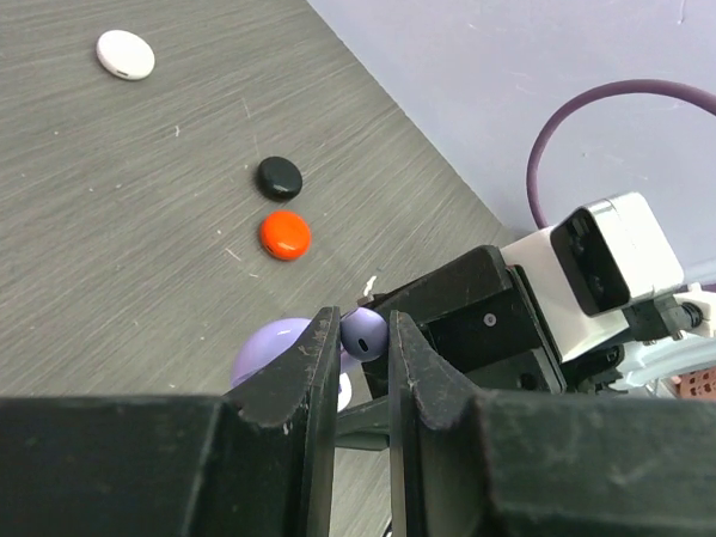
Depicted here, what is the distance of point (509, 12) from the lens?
0.586m

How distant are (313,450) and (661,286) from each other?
15.3cm

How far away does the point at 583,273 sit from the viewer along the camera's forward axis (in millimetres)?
193

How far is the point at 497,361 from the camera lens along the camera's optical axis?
19.6 cm

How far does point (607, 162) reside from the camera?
628 millimetres

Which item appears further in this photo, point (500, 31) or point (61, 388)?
point (500, 31)

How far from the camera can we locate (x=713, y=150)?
55.9cm

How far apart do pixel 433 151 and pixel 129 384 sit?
50.8 cm

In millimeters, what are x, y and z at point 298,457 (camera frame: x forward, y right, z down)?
(54, -7, 22)

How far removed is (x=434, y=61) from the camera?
26.26 inches

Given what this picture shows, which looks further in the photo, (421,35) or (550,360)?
(421,35)

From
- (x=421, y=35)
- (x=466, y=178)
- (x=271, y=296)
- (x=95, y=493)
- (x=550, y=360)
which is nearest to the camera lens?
(x=95, y=493)

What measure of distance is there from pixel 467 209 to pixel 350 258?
0.242 metres

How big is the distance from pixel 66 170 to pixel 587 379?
1.388 ft

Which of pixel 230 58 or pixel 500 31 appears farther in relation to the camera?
pixel 500 31

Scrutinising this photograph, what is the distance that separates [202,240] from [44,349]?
0.486 ft

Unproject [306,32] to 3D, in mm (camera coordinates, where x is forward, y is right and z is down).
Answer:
(636, -70, -321)

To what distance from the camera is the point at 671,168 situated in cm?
59.3

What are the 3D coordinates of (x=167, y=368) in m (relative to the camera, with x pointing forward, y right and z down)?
(0.361, -0.145, 0.077)

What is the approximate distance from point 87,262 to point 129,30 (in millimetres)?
264

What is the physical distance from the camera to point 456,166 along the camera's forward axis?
28.78 inches

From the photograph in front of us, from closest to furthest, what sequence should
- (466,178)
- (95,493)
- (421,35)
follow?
1. (95,493)
2. (421,35)
3. (466,178)

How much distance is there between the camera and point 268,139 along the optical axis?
0.516 m
